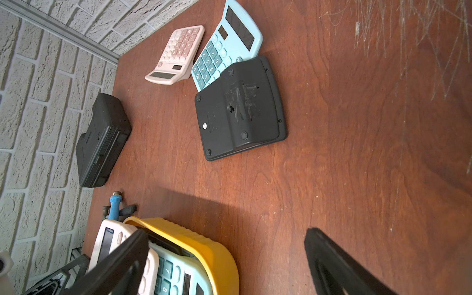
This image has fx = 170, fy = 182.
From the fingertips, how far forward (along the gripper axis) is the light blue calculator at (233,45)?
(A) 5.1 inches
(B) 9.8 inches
(B) 9.8 inches
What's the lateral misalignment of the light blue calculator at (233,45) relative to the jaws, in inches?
Right: 0.3 inches
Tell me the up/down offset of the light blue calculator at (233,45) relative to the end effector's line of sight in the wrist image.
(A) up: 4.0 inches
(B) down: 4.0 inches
(A) up: 4.0 inches
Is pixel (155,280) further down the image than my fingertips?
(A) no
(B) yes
(B) yes
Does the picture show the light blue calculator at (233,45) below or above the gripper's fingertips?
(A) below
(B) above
(B) above
